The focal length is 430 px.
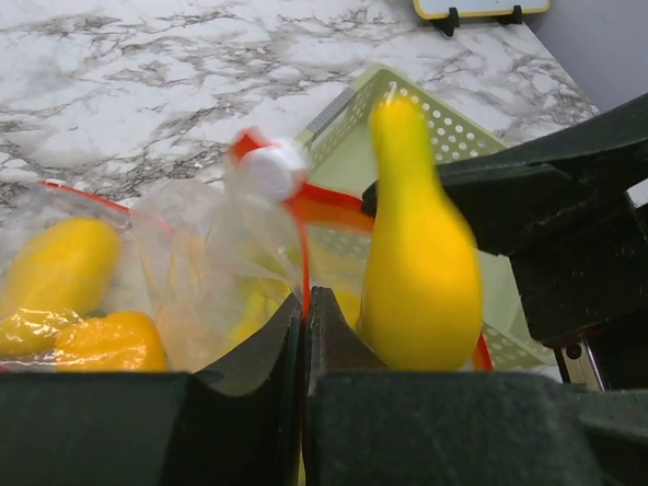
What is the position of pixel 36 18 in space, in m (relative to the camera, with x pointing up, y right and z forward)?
(0.255, -0.326, 0.488)

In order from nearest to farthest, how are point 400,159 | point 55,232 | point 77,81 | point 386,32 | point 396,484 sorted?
point 396,484
point 400,159
point 55,232
point 77,81
point 386,32

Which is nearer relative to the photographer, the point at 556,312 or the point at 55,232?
the point at 556,312

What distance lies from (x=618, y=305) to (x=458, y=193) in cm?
6.6

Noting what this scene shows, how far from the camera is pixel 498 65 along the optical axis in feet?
2.21

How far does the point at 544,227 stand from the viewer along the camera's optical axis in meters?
0.15

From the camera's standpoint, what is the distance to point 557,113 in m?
0.65

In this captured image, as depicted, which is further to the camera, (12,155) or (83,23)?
(83,23)

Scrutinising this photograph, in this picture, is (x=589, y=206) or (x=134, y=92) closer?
(x=589, y=206)

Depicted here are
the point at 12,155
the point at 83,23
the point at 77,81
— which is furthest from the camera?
the point at 83,23

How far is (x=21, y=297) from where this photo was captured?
293 mm

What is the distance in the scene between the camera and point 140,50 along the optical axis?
19.75 inches

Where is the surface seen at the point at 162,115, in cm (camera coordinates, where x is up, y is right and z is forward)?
(13.8, -17.5, 46.5)

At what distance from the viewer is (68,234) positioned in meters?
0.32

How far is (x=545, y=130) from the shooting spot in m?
0.62

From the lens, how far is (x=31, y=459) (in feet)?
0.10

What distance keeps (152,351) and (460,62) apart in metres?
0.60

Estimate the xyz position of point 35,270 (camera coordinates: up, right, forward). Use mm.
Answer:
(-20, -203, 302)

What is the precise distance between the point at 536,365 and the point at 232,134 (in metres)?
0.38

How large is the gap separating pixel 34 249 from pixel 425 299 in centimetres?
31.4

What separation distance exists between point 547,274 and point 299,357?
12.0 centimetres

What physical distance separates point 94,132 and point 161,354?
0.861 ft

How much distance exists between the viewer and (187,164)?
443mm
